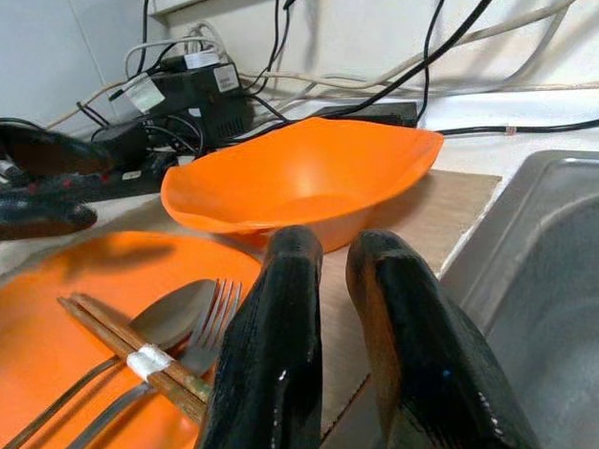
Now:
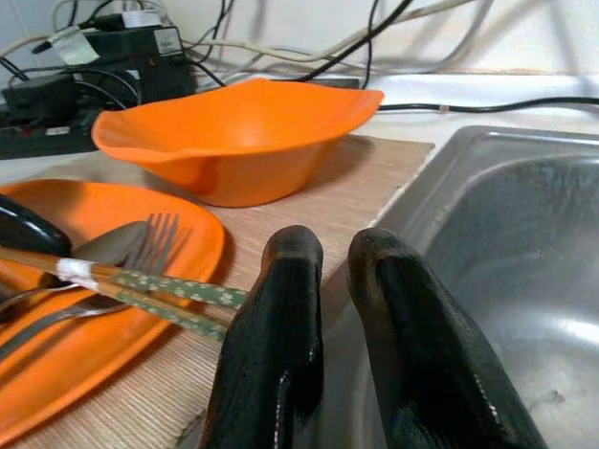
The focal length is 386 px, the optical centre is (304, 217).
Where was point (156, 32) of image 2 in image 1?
[215, 70]
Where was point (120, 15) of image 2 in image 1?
[182, 58]
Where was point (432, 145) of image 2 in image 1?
[500, 178]
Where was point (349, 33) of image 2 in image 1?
[404, 58]
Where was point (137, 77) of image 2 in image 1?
[198, 114]
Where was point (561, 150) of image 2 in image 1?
out of view
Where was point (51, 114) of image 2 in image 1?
[125, 162]
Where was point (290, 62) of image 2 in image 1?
[344, 89]
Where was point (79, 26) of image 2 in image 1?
[148, 72]
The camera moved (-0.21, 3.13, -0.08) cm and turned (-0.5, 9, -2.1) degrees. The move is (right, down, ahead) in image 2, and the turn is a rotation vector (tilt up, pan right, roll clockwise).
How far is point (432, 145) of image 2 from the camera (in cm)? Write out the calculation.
Match in image 1: (500, 178)
Lens distortion: small
Corrected for the turn = (500, 178) rotated by (0.5, -9, 2.1) degrees = (430, 183)
Parallax in y = 183 - 145 = 38 px
Pixels from centre = 183 - 217 = -34 px
Depth = (focal length · move down - pixels from centre · move ahead) / parallax = (386 · 3.13 - (-34) · (-0.08)) / 38 = (1208.18 - 2.72) / 38 = 1205.46 / 38 = 31.7 cm
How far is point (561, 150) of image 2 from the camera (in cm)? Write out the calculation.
Match in image 1: out of view, so can't triangulate
Depth by eye ≈ 29.8 cm
